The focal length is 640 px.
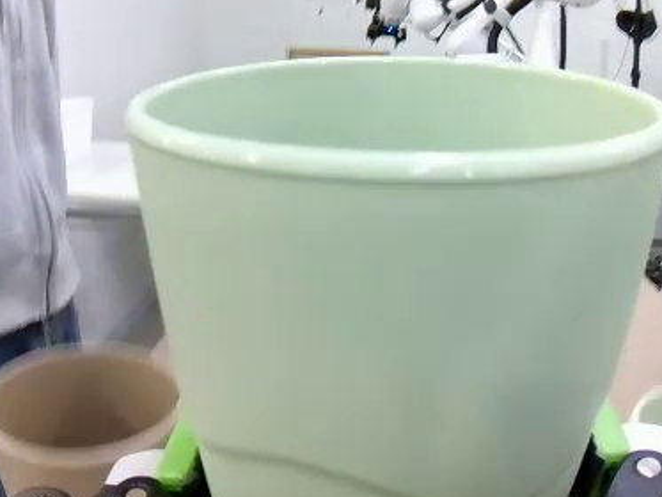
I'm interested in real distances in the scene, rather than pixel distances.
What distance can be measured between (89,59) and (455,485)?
2476mm

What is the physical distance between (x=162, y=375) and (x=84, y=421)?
4.8cm

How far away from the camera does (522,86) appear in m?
0.112

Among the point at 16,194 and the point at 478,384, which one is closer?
the point at 478,384

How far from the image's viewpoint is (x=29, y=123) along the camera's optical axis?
2.010 ft

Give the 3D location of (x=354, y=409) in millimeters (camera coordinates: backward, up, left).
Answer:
(-71, -18, -3)

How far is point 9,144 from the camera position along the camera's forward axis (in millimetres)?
566

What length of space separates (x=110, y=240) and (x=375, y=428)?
7.992 ft

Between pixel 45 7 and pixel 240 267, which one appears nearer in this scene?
pixel 240 267

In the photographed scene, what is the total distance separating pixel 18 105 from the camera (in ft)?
1.939

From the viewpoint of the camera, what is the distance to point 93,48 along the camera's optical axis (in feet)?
7.426

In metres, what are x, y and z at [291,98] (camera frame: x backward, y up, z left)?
(-0.115, 0.027, 0.007)

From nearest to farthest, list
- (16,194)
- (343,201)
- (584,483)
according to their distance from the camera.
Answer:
(343,201), (584,483), (16,194)

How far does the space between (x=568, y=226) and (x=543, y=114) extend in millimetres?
55

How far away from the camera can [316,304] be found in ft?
0.213

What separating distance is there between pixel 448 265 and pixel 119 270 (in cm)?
253.6

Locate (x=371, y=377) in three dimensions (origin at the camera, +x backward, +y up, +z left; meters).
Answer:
(-0.068, -0.014, -0.004)

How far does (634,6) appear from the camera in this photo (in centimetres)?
207.8

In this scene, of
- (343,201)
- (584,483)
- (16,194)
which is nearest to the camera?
(343,201)

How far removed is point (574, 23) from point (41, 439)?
3611 millimetres

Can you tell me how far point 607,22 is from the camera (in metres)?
3.254

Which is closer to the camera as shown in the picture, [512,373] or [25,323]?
[512,373]

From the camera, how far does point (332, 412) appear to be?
0.236 ft
